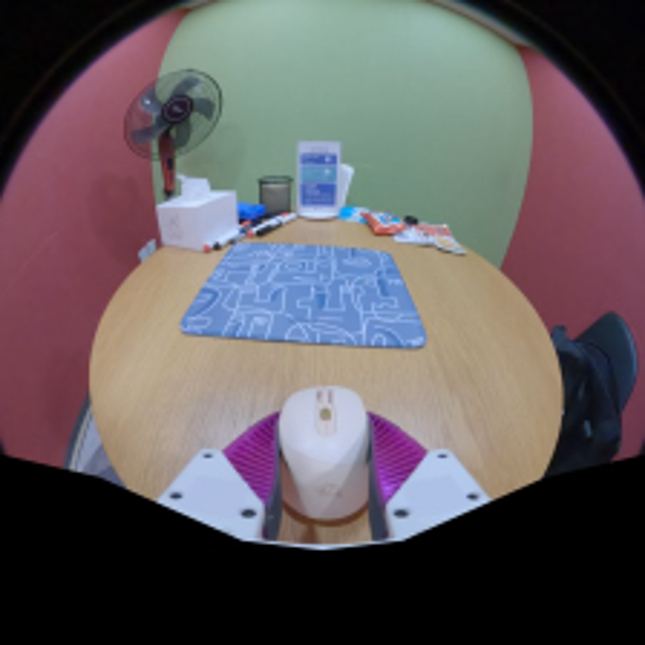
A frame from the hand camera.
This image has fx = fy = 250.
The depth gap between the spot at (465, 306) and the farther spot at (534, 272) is 76.3 centimeters.
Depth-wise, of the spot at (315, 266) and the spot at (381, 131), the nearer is the spot at (315, 266).
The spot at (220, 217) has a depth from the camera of 44.0 centimeters.
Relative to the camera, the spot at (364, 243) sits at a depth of 49.8 centimeters.
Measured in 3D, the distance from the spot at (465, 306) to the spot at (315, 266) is 24.9 centimeters.
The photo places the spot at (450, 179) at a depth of 114.1 centimeters.
